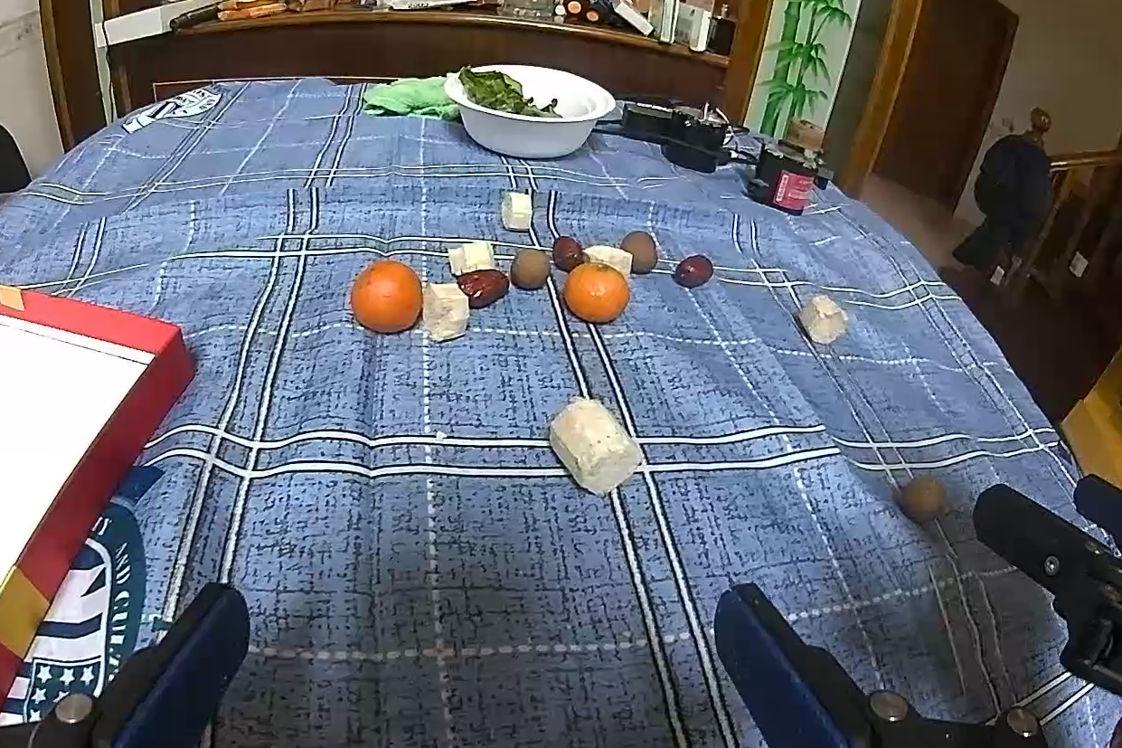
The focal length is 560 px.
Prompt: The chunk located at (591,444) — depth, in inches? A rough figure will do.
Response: 7in

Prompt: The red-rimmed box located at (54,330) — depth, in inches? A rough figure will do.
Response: 9in

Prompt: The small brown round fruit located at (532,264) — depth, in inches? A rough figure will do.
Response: 11in

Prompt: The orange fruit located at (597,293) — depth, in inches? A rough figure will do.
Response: 10in

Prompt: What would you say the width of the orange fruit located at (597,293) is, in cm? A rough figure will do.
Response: 3cm

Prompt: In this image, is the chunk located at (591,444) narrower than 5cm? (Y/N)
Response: Y

